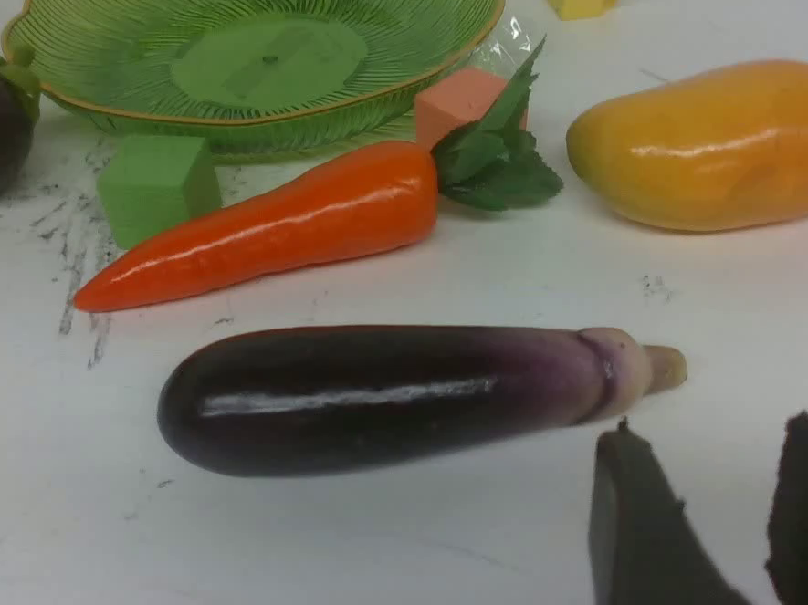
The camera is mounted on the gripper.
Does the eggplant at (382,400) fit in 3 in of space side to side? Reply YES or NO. YES.
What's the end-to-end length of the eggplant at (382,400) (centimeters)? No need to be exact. 17
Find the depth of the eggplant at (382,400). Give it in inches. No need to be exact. 9
